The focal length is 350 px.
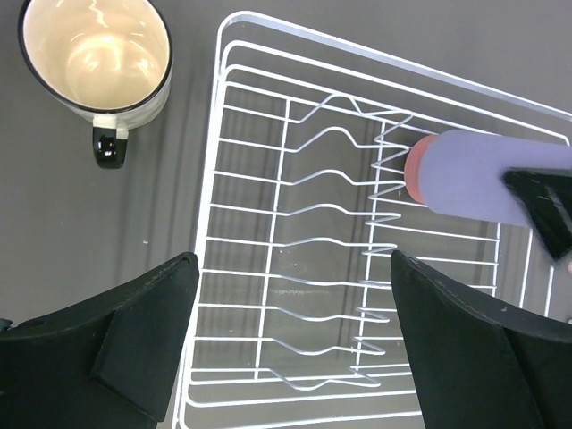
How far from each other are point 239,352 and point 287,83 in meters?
0.273

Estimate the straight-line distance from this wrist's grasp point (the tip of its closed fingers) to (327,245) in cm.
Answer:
22.9

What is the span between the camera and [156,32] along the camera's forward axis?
0.246 metres

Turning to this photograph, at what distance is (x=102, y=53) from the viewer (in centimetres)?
28.6

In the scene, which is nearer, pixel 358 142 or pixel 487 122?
pixel 358 142

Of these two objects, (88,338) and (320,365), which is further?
(320,365)

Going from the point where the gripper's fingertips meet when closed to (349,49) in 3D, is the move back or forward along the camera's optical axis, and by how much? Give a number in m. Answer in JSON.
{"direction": "forward", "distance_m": 0.105}

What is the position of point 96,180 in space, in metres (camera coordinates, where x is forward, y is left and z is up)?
(0.299, 0.168, 0.029)

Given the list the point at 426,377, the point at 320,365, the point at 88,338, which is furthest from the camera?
the point at 320,365

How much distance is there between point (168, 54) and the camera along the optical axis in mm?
229

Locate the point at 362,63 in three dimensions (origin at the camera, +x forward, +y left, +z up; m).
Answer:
(0.377, -0.078, 0.165)

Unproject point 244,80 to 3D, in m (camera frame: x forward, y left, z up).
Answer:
(0.333, 0.044, 0.128)

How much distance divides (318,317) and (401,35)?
0.329 meters

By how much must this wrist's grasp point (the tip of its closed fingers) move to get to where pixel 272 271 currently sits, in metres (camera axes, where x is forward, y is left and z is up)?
(0.206, 0.020, -0.038)

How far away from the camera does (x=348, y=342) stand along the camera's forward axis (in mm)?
389

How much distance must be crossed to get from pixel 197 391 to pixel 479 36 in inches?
20.50

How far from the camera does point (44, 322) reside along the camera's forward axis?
77 millimetres

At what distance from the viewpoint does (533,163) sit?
261 millimetres

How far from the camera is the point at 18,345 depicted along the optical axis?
0.055 metres

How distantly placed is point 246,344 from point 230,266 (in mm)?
81

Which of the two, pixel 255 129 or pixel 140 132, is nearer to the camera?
pixel 140 132

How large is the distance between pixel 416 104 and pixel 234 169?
0.747ft

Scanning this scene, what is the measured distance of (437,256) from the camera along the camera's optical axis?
423 millimetres

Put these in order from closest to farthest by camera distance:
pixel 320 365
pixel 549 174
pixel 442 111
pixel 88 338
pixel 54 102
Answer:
pixel 88 338 < pixel 549 174 < pixel 54 102 < pixel 320 365 < pixel 442 111

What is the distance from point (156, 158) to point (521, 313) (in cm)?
30.0

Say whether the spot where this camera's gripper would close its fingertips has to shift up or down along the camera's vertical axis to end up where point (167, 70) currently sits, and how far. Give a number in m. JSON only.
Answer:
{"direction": "up", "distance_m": 0.116}

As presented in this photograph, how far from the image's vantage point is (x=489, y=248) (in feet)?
1.482
